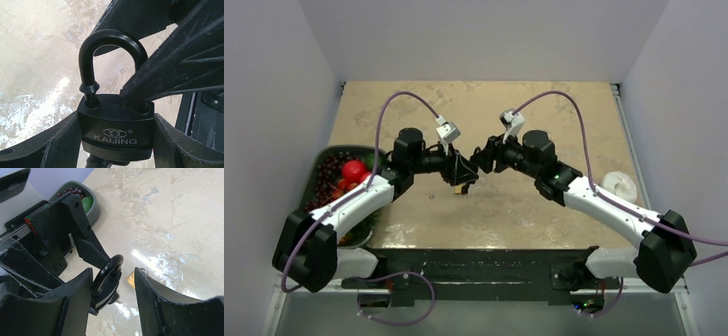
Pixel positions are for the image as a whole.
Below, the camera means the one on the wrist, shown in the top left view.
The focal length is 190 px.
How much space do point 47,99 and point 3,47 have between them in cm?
11.5

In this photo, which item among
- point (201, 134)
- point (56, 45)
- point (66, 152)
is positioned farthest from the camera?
point (201, 134)

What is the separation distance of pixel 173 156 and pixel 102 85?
29.2cm

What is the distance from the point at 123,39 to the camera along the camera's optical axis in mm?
95

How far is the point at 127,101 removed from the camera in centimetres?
10.0

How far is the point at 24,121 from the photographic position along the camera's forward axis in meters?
0.291

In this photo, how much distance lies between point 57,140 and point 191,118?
1.252ft

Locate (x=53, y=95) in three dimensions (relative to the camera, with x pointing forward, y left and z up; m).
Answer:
(0.322, 0.099, -0.021)

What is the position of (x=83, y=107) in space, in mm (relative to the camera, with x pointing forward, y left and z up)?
(128, 19, -16)

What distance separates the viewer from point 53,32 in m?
0.373

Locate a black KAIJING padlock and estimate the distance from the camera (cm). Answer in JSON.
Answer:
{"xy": [117, 127], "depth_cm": 12.0}

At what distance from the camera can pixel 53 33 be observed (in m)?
0.372

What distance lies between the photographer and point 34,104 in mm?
306

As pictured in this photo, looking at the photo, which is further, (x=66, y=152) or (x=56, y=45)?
(x=56, y=45)

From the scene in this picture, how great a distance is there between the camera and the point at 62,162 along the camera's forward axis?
99mm

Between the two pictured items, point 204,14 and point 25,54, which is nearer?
point 204,14

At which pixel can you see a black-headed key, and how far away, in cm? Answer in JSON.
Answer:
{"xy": [98, 166], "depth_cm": 14.9}

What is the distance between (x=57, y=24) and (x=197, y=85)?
34.2 centimetres

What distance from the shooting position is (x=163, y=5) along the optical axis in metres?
0.132
